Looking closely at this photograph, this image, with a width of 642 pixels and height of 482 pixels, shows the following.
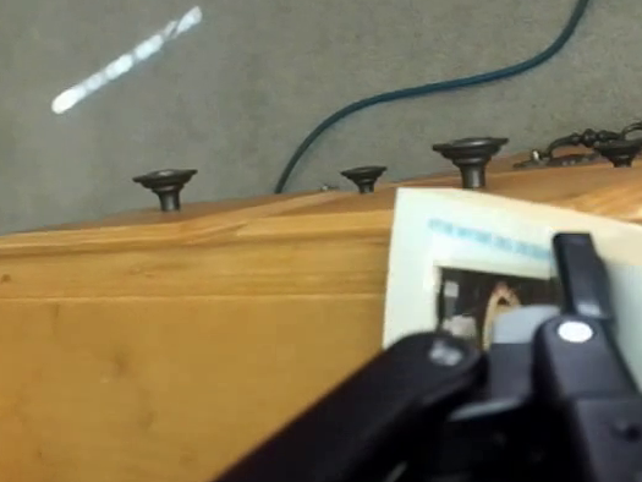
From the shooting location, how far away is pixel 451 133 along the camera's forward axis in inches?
44.60

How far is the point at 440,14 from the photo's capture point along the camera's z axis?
3.648 ft

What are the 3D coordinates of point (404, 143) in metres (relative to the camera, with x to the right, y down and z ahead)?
(0.111, -0.129, 1.187)

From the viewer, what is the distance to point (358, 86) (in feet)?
4.010

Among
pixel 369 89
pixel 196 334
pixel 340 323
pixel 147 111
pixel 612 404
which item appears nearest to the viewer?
pixel 612 404

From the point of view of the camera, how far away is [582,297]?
138 mm

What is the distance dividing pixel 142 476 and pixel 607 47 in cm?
79.3

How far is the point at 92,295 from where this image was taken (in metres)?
0.349

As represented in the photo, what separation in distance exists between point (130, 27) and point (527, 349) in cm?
147.9

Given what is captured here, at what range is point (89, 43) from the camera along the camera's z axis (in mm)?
1600

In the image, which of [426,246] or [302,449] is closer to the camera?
[302,449]

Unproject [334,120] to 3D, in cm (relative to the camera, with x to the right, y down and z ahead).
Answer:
(2.1, -16.9, 126.3)

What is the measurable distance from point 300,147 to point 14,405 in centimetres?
94.9

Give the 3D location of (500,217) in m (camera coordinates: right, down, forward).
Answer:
(0.036, -0.005, 0.177)

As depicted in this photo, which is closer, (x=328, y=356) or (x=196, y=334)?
(x=328, y=356)

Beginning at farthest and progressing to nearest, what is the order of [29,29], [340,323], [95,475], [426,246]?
[29,29] → [95,475] → [340,323] → [426,246]

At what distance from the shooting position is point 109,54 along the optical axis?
1571mm

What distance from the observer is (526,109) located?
3.458 feet

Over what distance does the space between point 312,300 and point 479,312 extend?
101 mm

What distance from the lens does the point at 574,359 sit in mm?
117

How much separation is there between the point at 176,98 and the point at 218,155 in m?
0.124

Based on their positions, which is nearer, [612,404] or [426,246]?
[612,404]

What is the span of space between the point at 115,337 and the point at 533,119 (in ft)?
2.621
